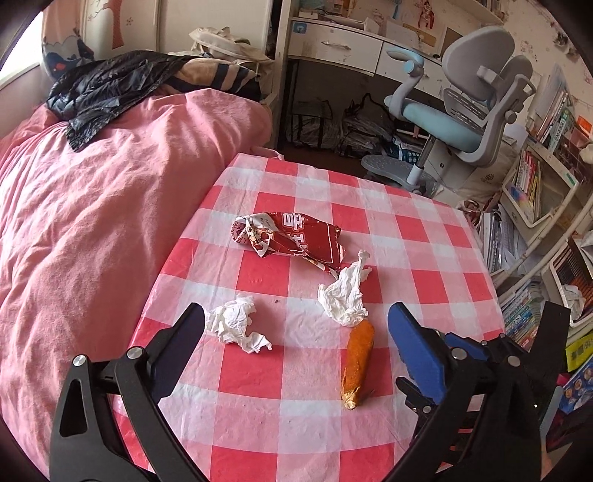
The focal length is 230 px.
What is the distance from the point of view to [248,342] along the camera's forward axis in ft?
0.626

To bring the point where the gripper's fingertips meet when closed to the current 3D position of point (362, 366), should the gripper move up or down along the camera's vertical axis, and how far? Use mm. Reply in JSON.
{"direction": "down", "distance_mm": 78}

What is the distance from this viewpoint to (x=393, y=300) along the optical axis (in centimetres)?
25.3

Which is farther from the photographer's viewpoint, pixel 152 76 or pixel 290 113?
pixel 290 113

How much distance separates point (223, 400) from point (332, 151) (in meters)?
1.414

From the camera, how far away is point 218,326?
0.638 ft

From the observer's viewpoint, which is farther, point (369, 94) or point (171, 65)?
point (369, 94)

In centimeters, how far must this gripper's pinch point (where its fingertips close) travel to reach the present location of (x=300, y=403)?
11.7

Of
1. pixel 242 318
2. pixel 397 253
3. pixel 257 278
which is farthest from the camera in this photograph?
pixel 397 253

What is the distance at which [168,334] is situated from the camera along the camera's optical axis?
3.11 inches

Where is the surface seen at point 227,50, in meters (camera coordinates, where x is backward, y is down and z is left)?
(-0.607, -0.714, 0.255)

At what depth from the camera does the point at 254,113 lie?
1.619 feet

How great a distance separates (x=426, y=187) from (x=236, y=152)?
2.740ft

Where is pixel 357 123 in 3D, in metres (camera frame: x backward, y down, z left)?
(-1.251, -0.733, -0.387)

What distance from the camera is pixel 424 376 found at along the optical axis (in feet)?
0.220

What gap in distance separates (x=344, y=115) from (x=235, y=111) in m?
1.091

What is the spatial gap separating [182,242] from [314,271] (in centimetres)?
16.4

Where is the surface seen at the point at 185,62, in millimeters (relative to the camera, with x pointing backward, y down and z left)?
(-438, -502, 308)

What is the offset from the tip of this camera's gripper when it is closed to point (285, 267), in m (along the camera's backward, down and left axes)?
(-0.133, -0.005, 0.011)

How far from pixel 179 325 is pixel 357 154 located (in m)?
1.430

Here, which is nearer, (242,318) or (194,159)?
(242,318)

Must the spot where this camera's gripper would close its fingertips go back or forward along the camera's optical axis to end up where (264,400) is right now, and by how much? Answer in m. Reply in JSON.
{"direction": "forward", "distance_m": 0.035}

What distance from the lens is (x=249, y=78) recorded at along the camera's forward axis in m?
0.551

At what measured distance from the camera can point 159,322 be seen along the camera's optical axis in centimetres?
18.9

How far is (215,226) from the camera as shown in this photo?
0.282 meters

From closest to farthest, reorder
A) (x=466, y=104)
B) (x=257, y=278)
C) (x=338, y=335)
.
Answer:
(x=338, y=335), (x=257, y=278), (x=466, y=104)

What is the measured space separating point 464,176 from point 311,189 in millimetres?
834
